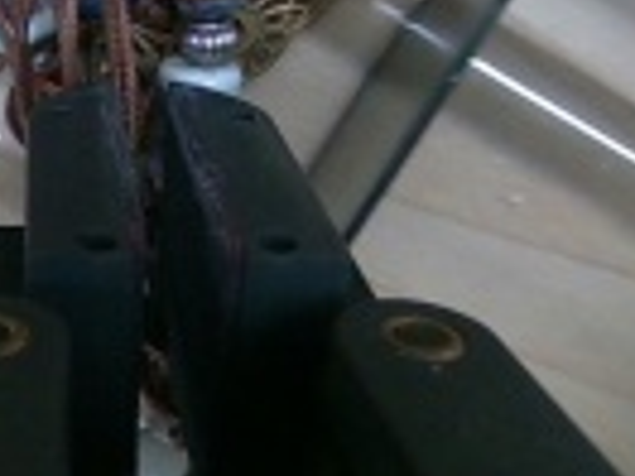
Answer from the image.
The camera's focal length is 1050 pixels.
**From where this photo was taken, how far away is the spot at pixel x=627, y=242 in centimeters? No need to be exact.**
14 cm

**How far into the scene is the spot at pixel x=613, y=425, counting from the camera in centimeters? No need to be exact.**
15 cm

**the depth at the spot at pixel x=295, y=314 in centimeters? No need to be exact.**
8 cm

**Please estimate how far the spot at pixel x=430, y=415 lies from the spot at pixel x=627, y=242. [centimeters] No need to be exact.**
8 cm

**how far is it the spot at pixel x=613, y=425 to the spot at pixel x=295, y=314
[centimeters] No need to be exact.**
8 cm

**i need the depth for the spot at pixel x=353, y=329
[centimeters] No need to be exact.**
8 cm

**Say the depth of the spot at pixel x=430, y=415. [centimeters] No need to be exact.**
7 cm

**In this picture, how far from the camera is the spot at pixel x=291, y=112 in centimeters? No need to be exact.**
13 cm

